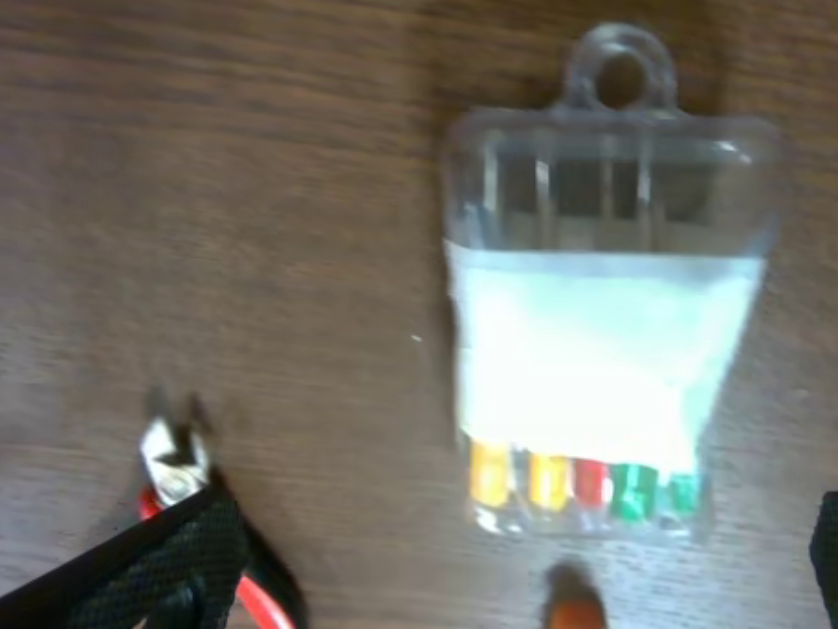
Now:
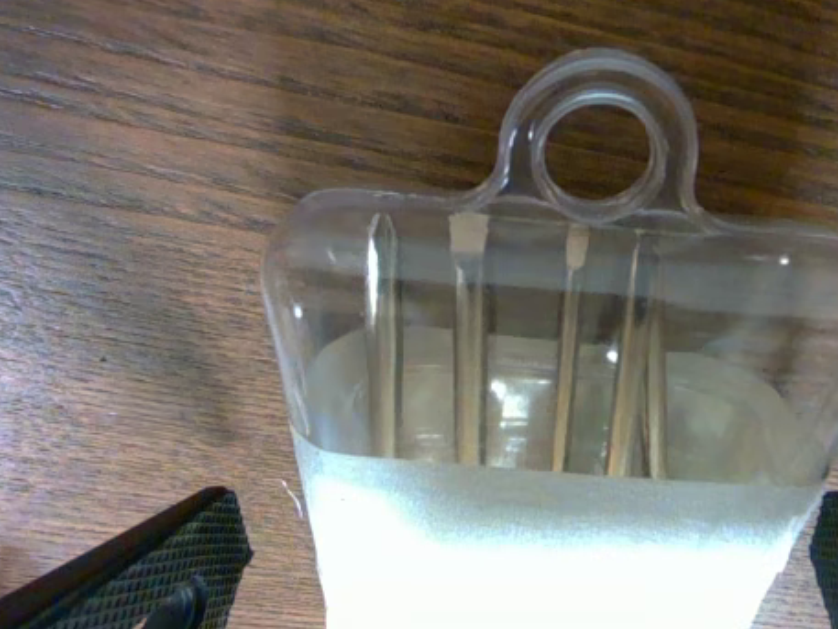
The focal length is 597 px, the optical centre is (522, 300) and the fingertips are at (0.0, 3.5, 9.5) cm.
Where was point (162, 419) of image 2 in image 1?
[339, 292]
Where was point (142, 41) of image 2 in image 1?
[352, 42]
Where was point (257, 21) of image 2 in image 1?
[418, 30]
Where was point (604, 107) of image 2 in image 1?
[621, 55]
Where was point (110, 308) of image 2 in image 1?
[315, 214]
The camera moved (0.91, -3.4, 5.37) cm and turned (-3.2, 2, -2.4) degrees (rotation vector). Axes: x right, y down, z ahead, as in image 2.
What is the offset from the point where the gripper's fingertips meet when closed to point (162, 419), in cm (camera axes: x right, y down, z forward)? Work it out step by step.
In image 1: (339, 292)
Lens distortion: small
With the camera's turn undone = (339, 292) rotated by (3.2, -2, 2.4) degrees = (317, 250)
Parallax in y = 250 − 419 = -169 px
Pixels from centre = 250 − 300 = -50 px
Depth = (focal length × move down − pixels from centre × move ahead) ÷ parallax = (597 × (-3.4) − (-50) × 5.37) ÷ (-169) = (-2029.8 − (-268.5)) ÷ (-169) = -1761.3 ÷ (-169) = 10.4 cm
Right of the camera = (x − centre x) × depth ÷ focal length = (162 − 522) × 10.4 ÷ 597 = -6.3 cm
Down from the camera = (y − centre y) × depth ÷ focal length = (419 − 300) × 10.4 ÷ 597 = 2.1 cm
From the fingertips = (right, down, depth) − fingertips = (-6.3, 2.1, 10.4) − (0.0, 3.5, 9.5) = (-6.3, -1.4, 0.9) cm
If I closed now, would that point be between the fingertips? no
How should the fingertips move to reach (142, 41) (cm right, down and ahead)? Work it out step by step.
In image 1: (352, 42)
Lens distortion: small
With the camera's turn undone = (352, 42) rotated by (3.2, -2, 2.4) degrees = (336, -9)
Parallax in x = 336 − 142 = 194 px
Pixels from centre = 336 − 522 = -186 px
Depth = (focal length × move right − pixels from centre × move ahead) ÷ parallax = (597 × 0.91 − (-186) × 5.37) ÷ 194 = (543.27 − (-998.82)) ÷ 194 = 1542.09 ÷ 194 = 7.9 cm
Right of the camera = (x − centre x) × depth ÷ focal length = (142 − 522) × 7.9 ÷ 597 = -5.0 cm
Down from the camera = (y − centre y) × depth ÷ focal length = (41 − 300) × 7.9 ÷ 597 = -3.4 cm
From the fingertips = (right, down, depth) − fingertips = (-5.0, -3.4, 7.9) − (0.0, 3.5, 9.5) = (-5.0, -6.9, -1.6) cm
If I closed now, would that point be between the fingertips? no
